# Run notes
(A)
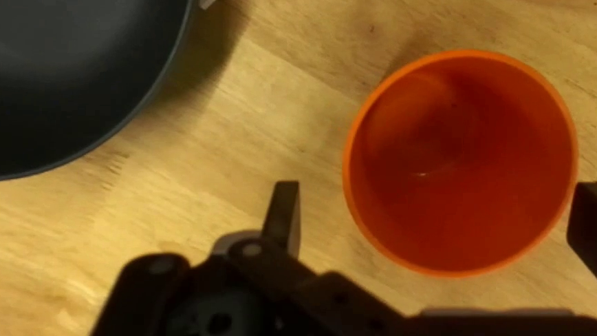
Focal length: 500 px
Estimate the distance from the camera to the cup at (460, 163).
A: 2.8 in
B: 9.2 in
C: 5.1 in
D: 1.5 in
B: 9.2 in
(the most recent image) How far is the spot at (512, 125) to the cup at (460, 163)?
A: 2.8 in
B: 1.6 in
B: 1.6 in
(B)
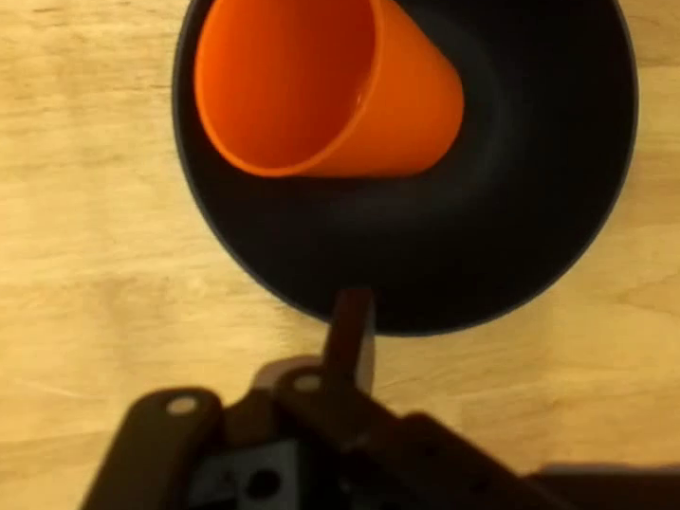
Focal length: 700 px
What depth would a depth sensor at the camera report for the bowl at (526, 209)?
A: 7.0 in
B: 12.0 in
B: 12.0 in
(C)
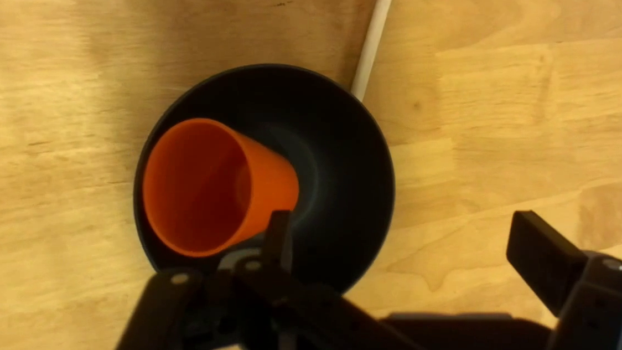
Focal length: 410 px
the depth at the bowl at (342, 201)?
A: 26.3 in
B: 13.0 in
B: 13.0 in
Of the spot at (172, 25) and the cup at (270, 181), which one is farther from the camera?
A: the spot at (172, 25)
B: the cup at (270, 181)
A: the spot at (172, 25)
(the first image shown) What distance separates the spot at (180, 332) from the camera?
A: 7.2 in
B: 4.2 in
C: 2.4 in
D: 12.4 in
B: 4.2 in
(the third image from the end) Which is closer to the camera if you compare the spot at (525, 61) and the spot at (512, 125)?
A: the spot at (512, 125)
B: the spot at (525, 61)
A: the spot at (512, 125)
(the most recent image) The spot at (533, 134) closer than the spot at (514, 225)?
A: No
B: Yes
A: No
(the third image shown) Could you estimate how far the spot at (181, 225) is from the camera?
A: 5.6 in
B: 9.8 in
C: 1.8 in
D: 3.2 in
B: 9.8 in
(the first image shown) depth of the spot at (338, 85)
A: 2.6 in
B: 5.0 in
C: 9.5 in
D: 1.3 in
C: 9.5 in
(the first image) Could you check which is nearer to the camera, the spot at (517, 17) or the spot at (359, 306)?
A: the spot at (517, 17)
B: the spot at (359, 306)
B: the spot at (359, 306)
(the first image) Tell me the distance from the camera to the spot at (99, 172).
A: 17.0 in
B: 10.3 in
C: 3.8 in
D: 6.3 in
B: 10.3 in
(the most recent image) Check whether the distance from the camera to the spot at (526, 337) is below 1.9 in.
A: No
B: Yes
A: No
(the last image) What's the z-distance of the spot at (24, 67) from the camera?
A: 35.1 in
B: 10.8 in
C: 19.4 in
B: 10.8 in
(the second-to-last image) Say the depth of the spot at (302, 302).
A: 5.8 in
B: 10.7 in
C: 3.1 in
B: 10.7 in
